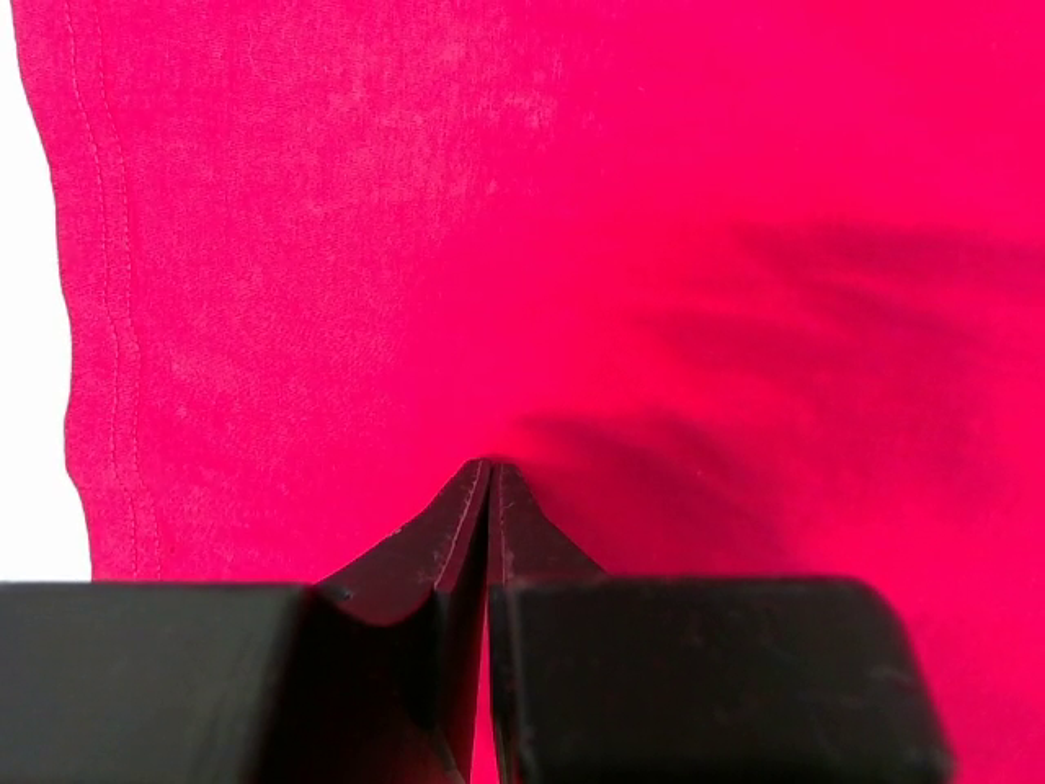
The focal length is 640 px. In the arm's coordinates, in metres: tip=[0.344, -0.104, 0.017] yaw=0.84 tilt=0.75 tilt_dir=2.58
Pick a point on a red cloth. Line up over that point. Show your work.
Red cloth: pixel (698, 260)
Where the gripper would land: (491, 474)
Error right in the picture ≈ 0.044 m
Error up in the picture ≈ 0.049 m
Picture right, in the arm's axes = (cos(yaw), sin(yaw)) = (cos(0.84), sin(0.84)) = (0.667, 0.745)
Picture up, in the arm's axes = (-sin(yaw), cos(yaw)) = (-0.745, 0.667)
Move = error right × picture right + error up × picture up = 0.044 × (0.667, 0.745) + 0.049 × (-0.745, 0.667) = (-0.007, 0.065) m
New position = tip + move = (0.344, -0.104) + (-0.007, 0.065) = (0.337, -0.039) m
Length of the move = √((-0.007)² + 0.065²) = 0.065 m
Lined up to begin with (within 0.02 m)? 0.065 ≥ 0.02, so no
